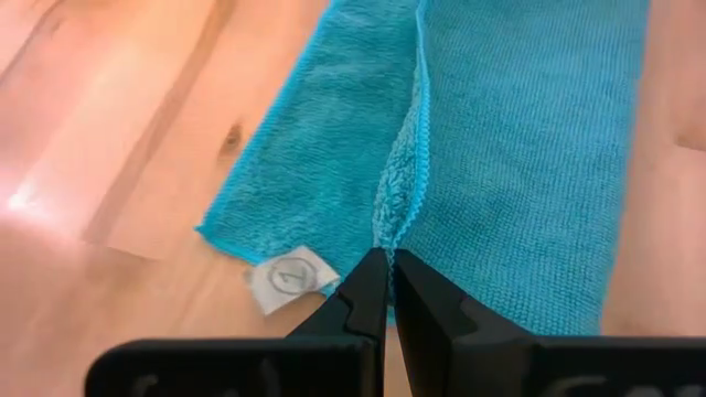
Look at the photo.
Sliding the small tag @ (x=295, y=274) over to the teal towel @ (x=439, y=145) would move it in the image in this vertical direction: up.
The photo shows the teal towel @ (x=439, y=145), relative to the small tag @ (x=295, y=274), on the right.
